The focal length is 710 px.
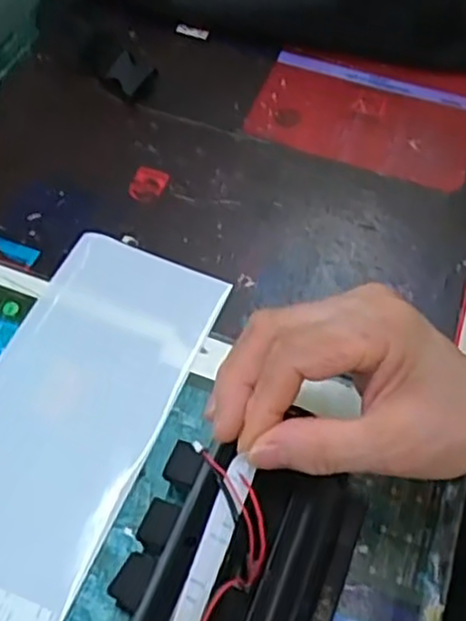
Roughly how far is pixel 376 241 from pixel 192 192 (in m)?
0.13

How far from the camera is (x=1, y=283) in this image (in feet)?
1.44

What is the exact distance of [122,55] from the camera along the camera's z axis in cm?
52.1

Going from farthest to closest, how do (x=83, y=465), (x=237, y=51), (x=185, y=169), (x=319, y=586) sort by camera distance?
(x=237, y=51) > (x=185, y=169) > (x=83, y=465) > (x=319, y=586)

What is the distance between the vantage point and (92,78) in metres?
0.53

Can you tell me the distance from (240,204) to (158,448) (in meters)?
0.17

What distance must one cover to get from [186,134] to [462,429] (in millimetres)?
302

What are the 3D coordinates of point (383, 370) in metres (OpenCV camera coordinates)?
(0.061, 0.024, 0.289)

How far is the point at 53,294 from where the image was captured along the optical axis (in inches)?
16.93

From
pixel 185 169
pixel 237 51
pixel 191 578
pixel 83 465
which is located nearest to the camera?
pixel 191 578

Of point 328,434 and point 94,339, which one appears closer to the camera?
point 328,434

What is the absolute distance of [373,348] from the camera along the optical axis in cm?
28.5

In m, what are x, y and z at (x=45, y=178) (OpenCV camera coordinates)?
(-0.127, -0.090, 0.486)

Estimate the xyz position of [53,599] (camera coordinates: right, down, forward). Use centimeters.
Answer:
(-8.1, 13.1, 34.6)

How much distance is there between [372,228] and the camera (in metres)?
0.46

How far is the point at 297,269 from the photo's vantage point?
43.9cm

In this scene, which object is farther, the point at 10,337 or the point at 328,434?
the point at 10,337

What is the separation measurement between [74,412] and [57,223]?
0.13 m

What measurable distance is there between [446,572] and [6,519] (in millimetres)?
215

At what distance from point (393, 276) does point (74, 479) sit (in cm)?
21.6

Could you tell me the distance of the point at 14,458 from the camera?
0.38m

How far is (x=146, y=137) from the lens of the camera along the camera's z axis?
1.652 ft

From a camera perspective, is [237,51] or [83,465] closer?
[83,465]
